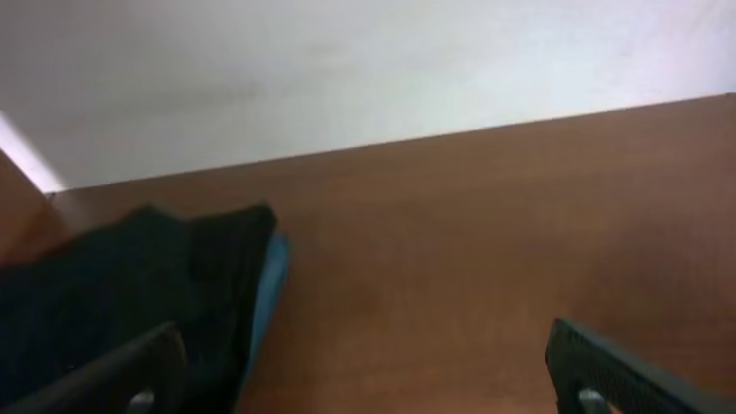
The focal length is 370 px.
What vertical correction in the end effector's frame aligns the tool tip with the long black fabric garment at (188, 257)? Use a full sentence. In the gripper frame, the vertical correction needed to align with the long black fabric garment at (188, 257) is 126 mm down.
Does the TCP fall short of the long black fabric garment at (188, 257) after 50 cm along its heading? No.
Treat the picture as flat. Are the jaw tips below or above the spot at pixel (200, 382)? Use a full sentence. In the picture, the jaw tips are above the spot at pixel (200, 382).
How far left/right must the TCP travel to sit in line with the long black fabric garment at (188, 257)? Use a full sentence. Seen from the wrist camera, the long black fabric garment at (188, 257) is offset from the fingertips by 172 mm left.
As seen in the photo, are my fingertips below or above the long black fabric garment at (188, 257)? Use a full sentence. In the photo, the fingertips are below the long black fabric garment at (188, 257).
